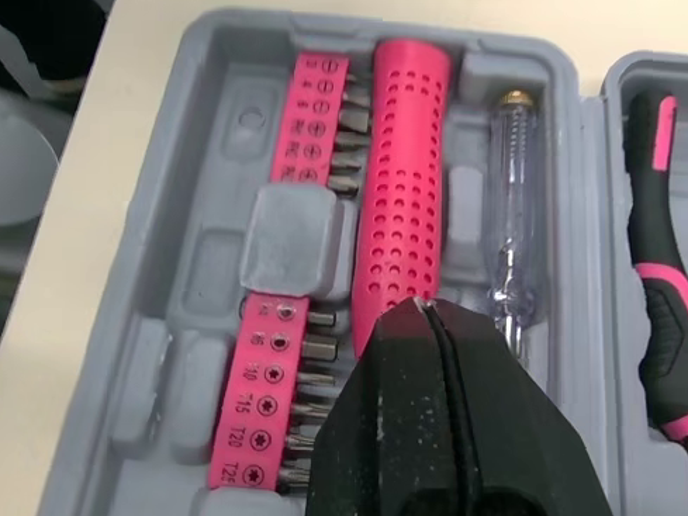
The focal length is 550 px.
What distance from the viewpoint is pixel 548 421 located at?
0.06m

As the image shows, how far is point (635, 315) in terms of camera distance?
13.5 centimetres

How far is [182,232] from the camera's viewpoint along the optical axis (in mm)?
157

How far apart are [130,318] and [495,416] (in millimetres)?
101

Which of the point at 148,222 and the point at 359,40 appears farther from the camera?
the point at 359,40

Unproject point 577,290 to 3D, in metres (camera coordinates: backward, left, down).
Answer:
(-0.135, -0.059, 0.008)

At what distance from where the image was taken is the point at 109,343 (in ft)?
0.43

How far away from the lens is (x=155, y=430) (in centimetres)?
13.1

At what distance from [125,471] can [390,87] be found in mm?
121

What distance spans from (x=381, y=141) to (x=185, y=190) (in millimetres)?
57

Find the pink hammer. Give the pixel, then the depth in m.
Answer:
(405, 170), 0.149 m

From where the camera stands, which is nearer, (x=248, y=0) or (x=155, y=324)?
(x=155, y=324)

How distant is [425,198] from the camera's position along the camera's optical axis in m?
0.15

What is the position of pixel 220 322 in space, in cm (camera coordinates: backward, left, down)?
(-14.8, 3.2, 1.7)

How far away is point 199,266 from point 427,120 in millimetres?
76

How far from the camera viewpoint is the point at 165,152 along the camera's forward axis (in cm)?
15.1

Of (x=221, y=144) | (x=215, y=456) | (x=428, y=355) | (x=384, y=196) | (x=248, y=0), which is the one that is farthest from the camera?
(x=248, y=0)

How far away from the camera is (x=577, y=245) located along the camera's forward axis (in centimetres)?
14.0
